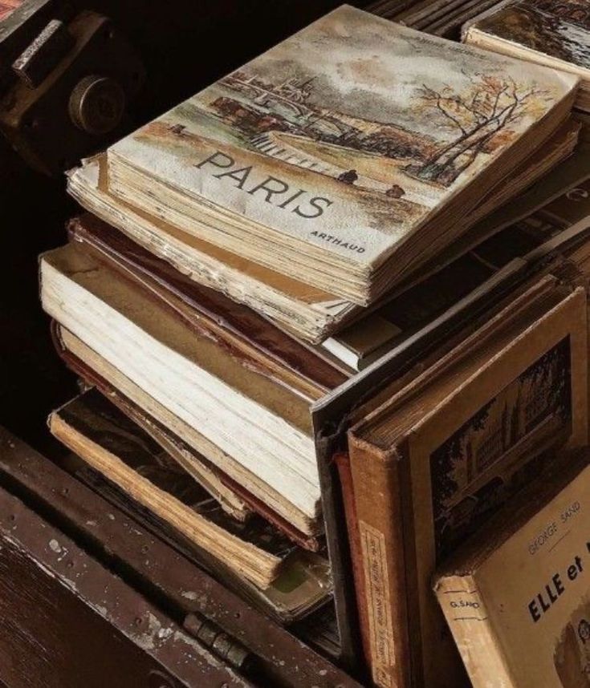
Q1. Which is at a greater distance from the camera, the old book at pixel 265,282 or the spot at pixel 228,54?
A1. spot at pixel 228,54

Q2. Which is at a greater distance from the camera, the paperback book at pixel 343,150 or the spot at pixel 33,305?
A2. spot at pixel 33,305

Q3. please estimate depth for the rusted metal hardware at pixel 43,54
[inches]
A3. 34.0

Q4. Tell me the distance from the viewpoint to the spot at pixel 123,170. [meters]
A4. 0.829

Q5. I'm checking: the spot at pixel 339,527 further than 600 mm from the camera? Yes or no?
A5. Yes.

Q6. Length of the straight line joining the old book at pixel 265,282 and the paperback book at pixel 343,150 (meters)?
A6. 0.092

